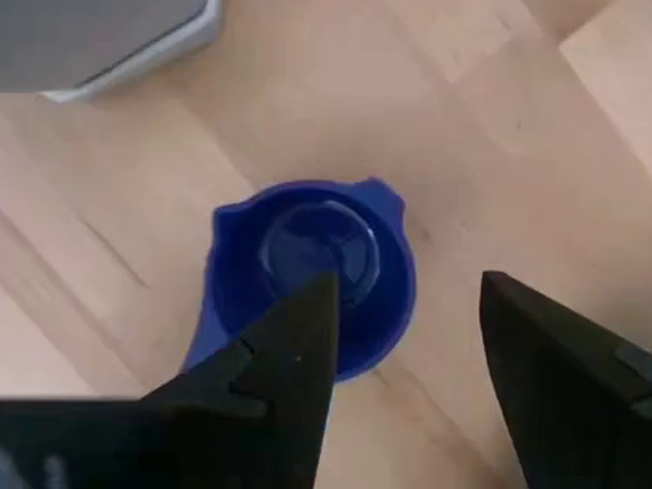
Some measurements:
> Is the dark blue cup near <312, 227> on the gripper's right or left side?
Left.
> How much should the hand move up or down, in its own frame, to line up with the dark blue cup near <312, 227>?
Down by 32 mm.
